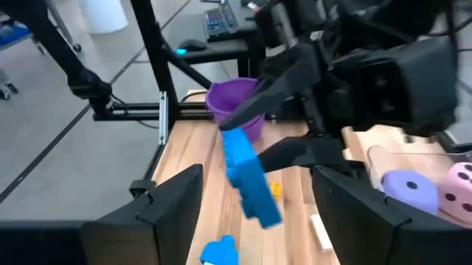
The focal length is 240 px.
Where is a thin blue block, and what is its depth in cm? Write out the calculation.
Location: (245, 171)
Opposite edges: (232, 184), (263, 172)
Span in pixels = √((263 − 232)² + (184 − 172)²) = 33 px
Real span ≈ 1.4 cm
Depth = focal length × real span ÷ span in pixels = 240 × 1.4 ÷ 33 = 10.2 cm
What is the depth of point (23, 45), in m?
3.646
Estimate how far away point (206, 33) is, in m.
1.086
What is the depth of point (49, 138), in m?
2.079
